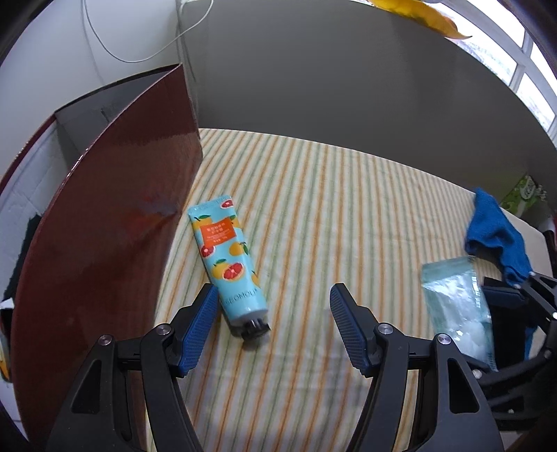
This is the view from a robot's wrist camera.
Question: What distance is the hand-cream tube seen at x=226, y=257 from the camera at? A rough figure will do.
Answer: 5 in

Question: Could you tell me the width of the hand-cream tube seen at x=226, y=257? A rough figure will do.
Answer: 1 in

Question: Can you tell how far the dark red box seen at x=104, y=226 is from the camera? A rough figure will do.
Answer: 3 in

